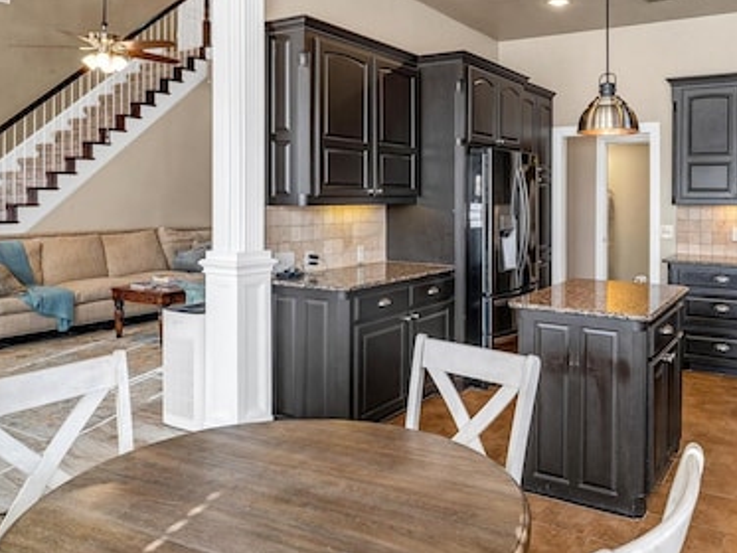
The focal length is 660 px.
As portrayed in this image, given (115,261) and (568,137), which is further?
(115,261)

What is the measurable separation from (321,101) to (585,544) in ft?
8.96

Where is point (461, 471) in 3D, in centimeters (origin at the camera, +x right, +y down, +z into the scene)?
(22, 44, 154)

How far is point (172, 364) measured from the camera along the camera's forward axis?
4.09m

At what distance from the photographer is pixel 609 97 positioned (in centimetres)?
327

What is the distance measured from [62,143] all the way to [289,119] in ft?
17.6

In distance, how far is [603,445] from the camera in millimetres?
2919

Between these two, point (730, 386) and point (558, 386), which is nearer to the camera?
point (558, 386)

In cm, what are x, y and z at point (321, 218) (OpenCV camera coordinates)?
(-31, -41, 457)

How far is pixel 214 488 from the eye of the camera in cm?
152

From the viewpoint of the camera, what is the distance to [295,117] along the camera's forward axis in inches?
155

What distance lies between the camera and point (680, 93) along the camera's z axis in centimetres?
509

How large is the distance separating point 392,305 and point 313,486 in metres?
2.62

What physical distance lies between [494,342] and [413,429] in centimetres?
318

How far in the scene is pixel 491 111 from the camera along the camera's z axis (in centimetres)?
489

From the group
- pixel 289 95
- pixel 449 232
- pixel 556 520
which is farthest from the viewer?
pixel 449 232

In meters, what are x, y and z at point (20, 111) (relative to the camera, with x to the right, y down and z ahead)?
(-3.99, -1.94, 8.13)

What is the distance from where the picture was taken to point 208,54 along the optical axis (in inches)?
350

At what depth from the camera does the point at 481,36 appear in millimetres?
6258

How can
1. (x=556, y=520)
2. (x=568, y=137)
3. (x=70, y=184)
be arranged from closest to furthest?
(x=556, y=520) → (x=568, y=137) → (x=70, y=184)

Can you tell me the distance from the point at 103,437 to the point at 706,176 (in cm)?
469

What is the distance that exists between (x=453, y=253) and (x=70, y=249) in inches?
195
